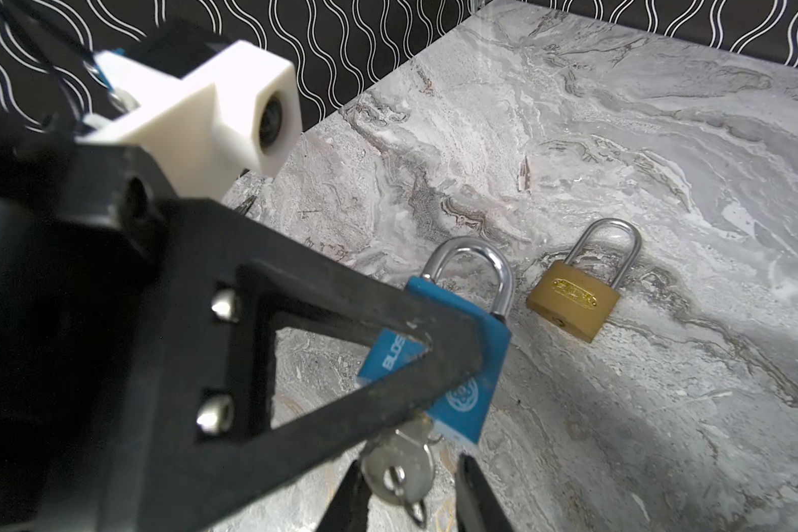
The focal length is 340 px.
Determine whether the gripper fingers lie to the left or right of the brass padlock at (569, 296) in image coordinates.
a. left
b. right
a
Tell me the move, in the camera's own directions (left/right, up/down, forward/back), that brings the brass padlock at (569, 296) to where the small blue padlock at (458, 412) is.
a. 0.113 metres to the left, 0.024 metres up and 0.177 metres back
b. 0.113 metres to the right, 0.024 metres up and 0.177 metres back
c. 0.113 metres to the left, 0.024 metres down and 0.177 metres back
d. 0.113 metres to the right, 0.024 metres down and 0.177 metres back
c
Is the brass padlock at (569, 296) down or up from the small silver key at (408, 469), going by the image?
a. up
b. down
a
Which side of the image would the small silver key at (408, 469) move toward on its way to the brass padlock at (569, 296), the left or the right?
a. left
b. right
b
